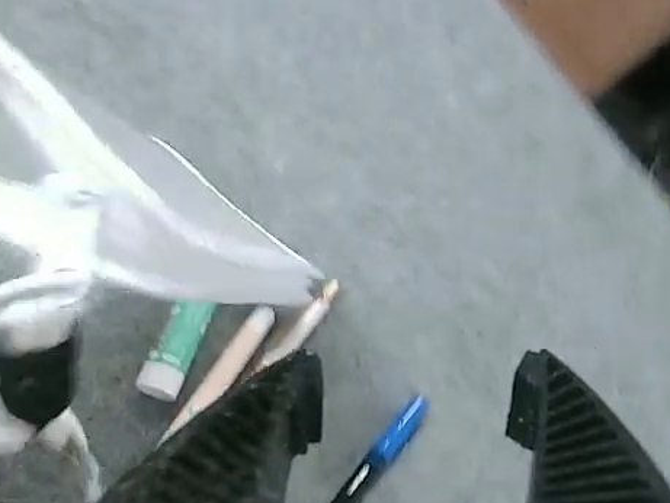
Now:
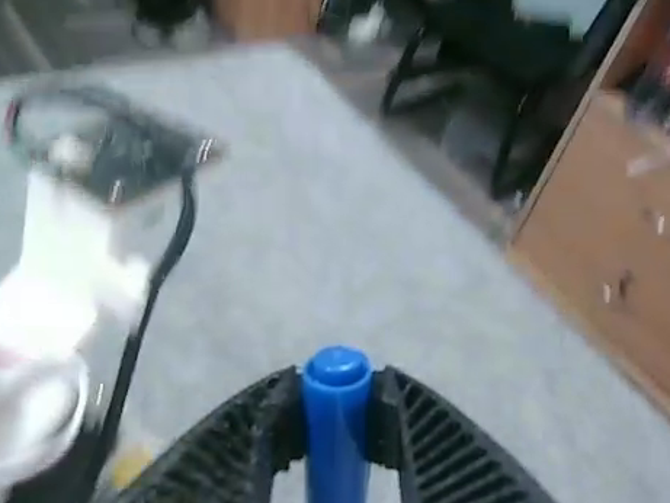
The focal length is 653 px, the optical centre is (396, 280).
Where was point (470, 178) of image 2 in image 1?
out of view
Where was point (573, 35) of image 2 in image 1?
out of view
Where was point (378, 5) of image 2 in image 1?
out of view
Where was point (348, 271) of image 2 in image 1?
out of view
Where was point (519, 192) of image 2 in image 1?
out of view
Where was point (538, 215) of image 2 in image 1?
out of view
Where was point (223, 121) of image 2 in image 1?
out of view
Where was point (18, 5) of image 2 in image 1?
out of view
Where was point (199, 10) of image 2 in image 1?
out of view
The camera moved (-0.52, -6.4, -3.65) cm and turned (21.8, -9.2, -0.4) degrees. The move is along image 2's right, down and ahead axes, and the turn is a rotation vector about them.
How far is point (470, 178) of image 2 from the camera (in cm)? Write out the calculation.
In image 1: out of view, so can't triangulate
Estimated depth ~ 195.8 cm
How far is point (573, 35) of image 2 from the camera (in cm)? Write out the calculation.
In image 1: out of view, so can't triangulate
Estimated depth ~ 186.8 cm
